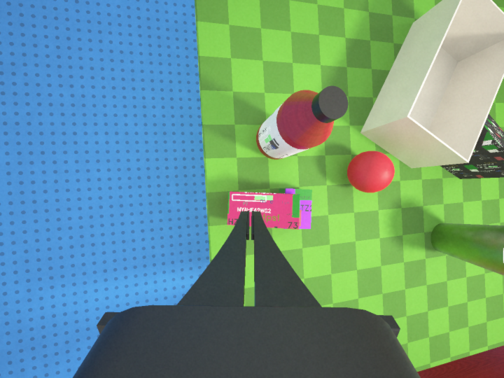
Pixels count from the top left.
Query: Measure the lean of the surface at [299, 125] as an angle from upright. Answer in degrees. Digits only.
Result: 31
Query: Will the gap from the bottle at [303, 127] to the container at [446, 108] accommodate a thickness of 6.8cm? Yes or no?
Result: Yes
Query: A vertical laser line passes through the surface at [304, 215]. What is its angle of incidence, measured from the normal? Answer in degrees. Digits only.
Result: 0
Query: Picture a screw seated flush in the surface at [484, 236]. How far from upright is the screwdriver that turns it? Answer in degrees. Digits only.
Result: 84
